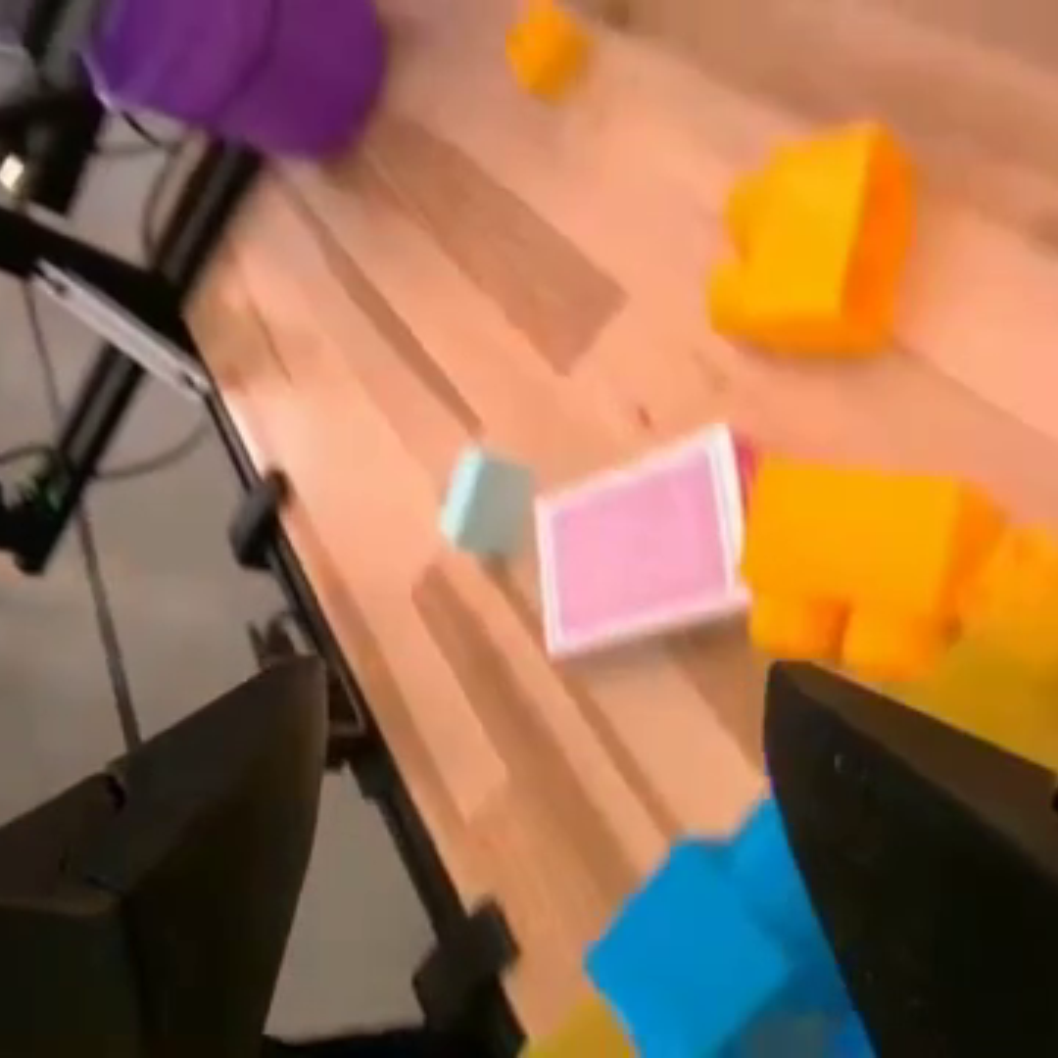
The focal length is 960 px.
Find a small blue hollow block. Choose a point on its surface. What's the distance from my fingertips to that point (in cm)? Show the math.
Where the fingertips would meet: at (553, 695), depth ≈ 10.9 cm
Small blue hollow block: at (489, 495), depth ≈ 41.5 cm
Forward = object depth − fingertip depth = 41.5 − 10.9 = 30.6 cm
Right of the fingertips ≈ 0.2 cm
Down from the fingertips ≈ -3.4 cm
Straight-line distance = √(forward² + right² + down²) = √(30.6² + 0.2² + (-3.4)²) = 30.8 cm
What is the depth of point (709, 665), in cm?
33.9
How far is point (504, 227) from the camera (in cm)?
48.3
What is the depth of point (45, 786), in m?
2.830
